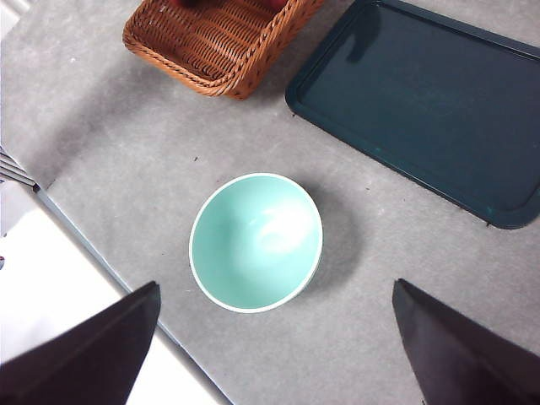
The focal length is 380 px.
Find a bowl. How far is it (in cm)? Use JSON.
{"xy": [255, 241], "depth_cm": 37.4}
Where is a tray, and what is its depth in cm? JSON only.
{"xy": [423, 101], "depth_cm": 36.5}
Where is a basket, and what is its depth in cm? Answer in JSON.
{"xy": [216, 41], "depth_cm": 47.3}
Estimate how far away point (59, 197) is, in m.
0.482
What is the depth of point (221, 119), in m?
0.443
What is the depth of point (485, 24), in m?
0.374
